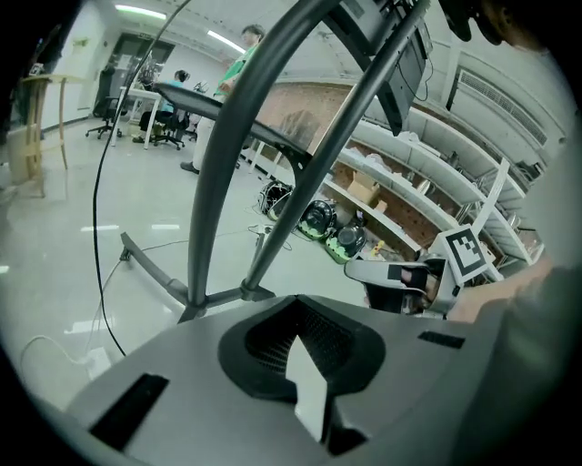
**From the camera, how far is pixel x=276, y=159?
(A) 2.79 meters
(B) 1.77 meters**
A

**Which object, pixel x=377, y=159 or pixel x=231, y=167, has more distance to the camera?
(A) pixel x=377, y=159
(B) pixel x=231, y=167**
A

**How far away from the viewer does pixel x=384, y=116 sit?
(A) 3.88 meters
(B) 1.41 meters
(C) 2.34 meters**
B

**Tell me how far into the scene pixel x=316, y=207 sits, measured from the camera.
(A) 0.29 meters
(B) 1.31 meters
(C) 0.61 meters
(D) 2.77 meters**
B

